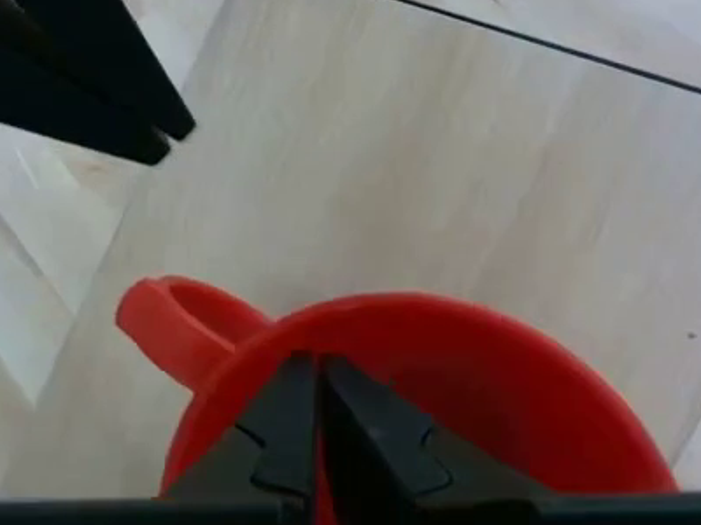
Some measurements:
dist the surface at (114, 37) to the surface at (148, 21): 23 centimetres.
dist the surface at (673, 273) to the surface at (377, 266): 9 centimetres.
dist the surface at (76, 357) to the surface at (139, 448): 4 centimetres.
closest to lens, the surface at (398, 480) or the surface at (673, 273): The surface at (398, 480).
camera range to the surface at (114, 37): 7 centimetres.
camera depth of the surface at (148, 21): 27 centimetres.
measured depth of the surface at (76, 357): 21 centimetres.
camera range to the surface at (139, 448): 20 centimetres.
